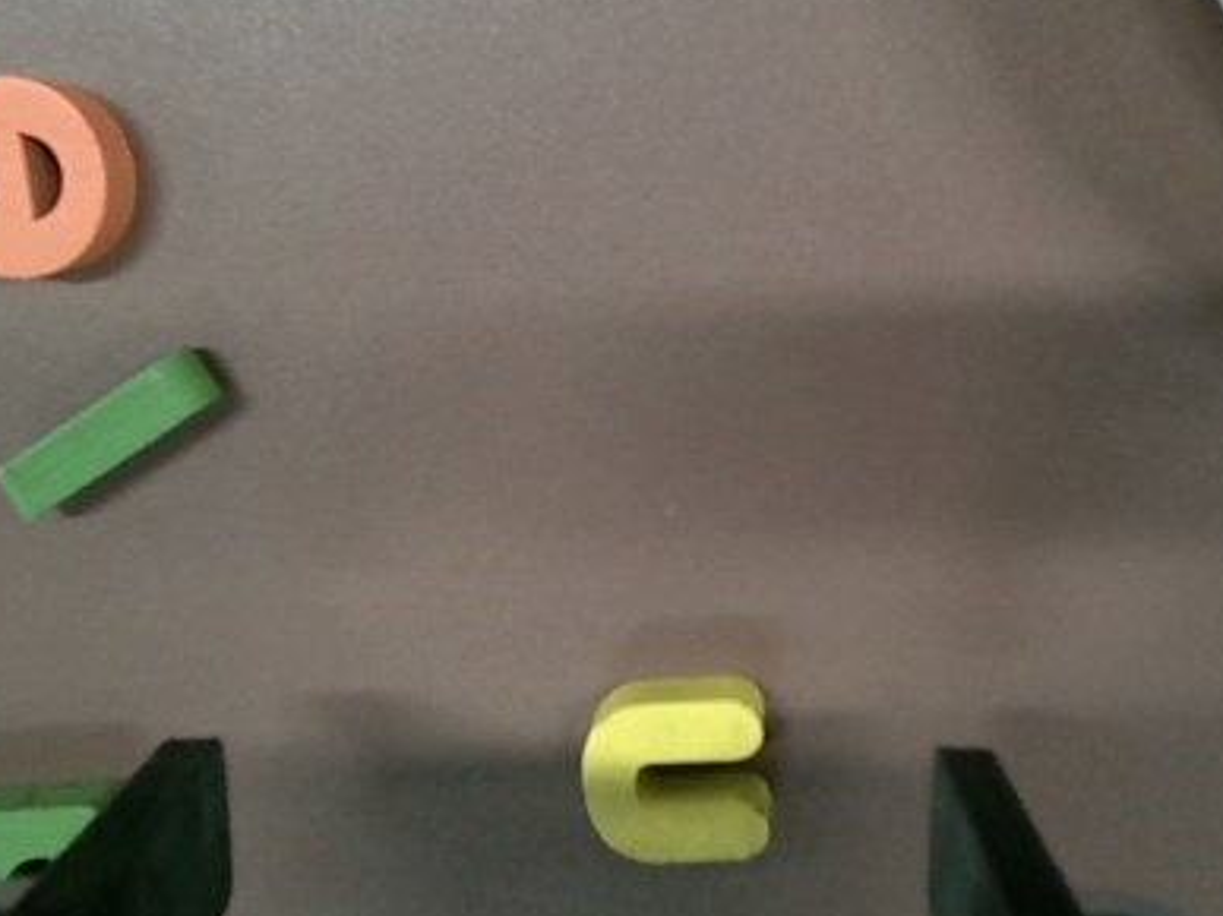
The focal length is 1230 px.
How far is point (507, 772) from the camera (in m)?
0.169
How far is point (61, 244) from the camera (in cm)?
15.3
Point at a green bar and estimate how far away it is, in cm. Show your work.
Location: (162, 396)
Opposite edges: (10, 495), (207, 369)
Span in the image = √((207 - 10)² + (495 - 369)²) = 234 px
Physical span ≈ 3.2 cm
Depth = focal length · physical span / span in the image = 1230 · 3.2 / 234 = 16.8 cm
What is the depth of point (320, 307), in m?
0.160
